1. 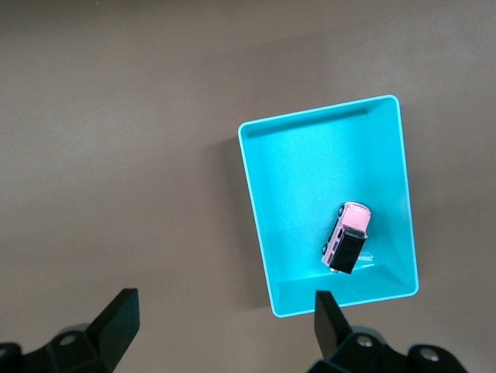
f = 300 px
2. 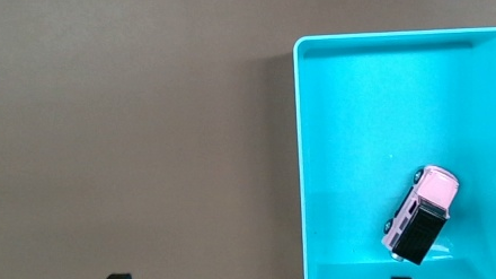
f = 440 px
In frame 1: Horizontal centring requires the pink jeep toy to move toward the left.
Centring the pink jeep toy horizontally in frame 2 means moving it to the left.
